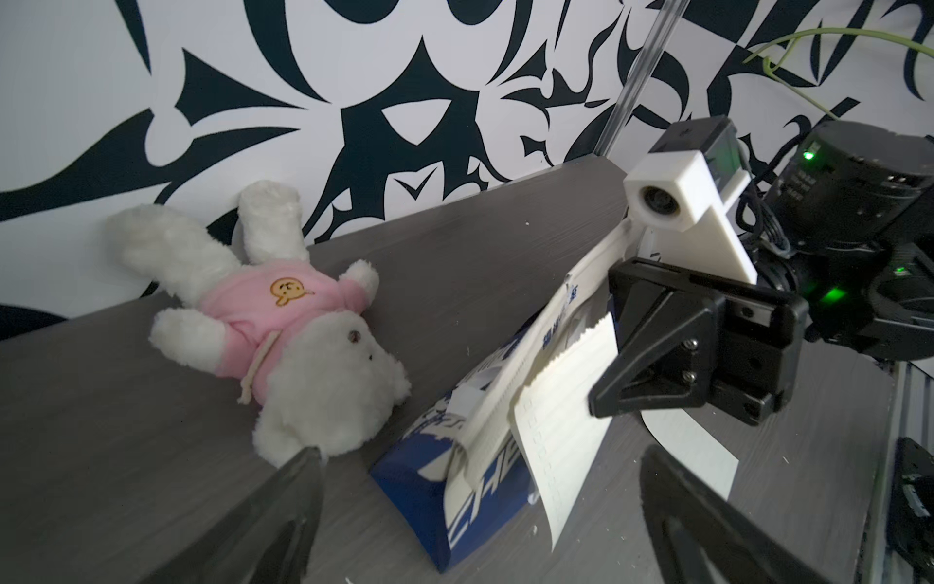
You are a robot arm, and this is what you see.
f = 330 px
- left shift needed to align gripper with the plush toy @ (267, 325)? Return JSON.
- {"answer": true}
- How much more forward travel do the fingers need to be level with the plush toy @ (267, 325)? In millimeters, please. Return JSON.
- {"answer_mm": 186}
